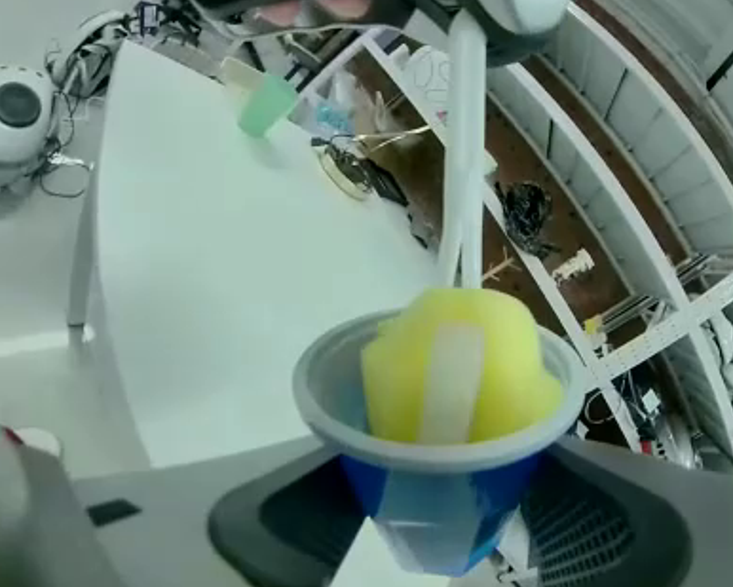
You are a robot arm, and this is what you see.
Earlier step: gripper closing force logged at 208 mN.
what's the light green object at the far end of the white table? a cup
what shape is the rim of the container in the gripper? The rim is round.
I'm trying to figure out how much farther back the spot at pixel <559, 73> is than the white stem at <464, 143>. Any idea (centimetres)? A rough figure will do. Write numbers in words. one hundred twenty centimetres
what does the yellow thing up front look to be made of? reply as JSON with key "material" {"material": "sponge or foam"}
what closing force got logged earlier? 208 mN
